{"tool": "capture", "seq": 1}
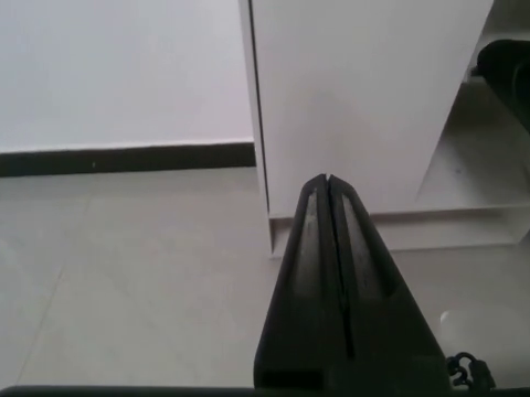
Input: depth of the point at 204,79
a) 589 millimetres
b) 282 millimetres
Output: a
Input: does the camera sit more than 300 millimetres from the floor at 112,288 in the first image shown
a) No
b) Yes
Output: b
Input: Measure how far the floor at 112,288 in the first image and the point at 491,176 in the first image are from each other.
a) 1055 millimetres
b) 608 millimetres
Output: b
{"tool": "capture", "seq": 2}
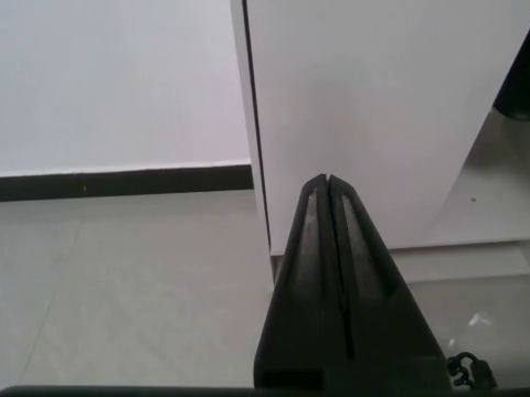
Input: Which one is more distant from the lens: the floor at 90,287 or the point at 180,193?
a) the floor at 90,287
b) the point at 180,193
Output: b
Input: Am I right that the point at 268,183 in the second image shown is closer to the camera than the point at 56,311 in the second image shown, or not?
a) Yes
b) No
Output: a
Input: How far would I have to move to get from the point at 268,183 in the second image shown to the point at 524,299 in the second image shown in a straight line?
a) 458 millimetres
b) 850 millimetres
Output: a
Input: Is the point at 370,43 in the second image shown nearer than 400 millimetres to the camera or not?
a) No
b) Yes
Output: b
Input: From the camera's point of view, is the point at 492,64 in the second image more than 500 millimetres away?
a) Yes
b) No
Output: b
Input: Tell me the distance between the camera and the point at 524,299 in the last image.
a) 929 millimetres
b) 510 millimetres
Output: b
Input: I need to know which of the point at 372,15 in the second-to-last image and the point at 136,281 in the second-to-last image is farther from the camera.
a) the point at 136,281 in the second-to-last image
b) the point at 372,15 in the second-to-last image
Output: a
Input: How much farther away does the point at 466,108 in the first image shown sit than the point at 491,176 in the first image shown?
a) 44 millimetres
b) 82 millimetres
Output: b
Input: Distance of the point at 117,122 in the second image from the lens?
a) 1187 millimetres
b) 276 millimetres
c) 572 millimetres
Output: c
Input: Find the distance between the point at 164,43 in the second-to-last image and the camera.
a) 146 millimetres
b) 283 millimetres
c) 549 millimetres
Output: c
